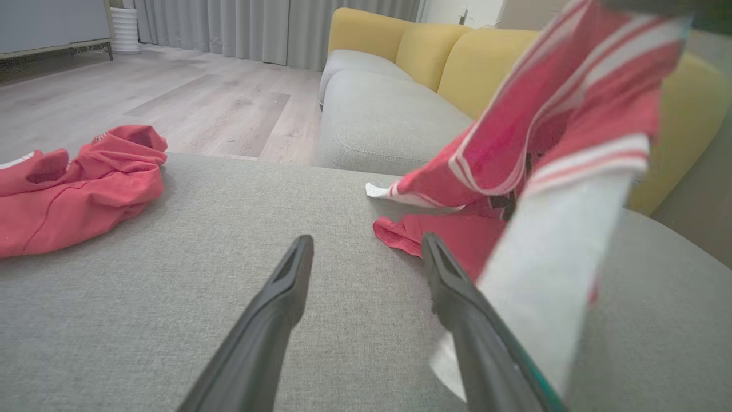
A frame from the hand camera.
Q1. Checking: how far is pixel <131, 315> from my camera right now, in centimeters?
A1. 18.6

Q2. Is pixel <195, 38> further away from the camera than pixel <123, 364>? True or false?
A2. true

Q3. Depth to pixel <425, 123>, please. In centimeters, please.
A3. 77.8

